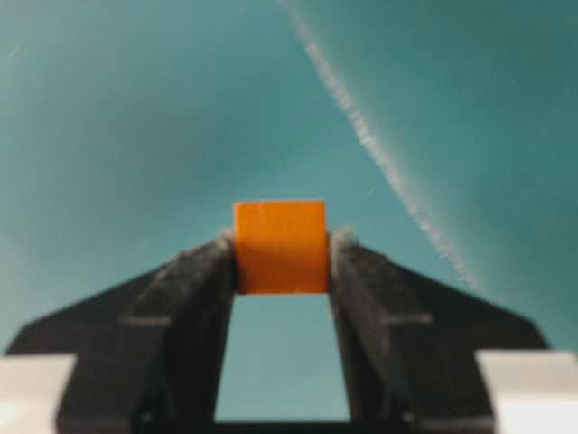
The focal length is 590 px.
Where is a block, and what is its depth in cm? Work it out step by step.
Location: (280, 245)
Opposite edges: (280, 201), (280, 294)
Span in pixels = 294 − 201 = 93 px
Actual span ≈ 2.4 cm
Distance from the camera = focal length × actual span / span in pixels = 590 × 2.4 / 93 = 15.2 cm
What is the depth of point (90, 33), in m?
0.337
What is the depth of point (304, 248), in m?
0.152
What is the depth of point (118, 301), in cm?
10.0
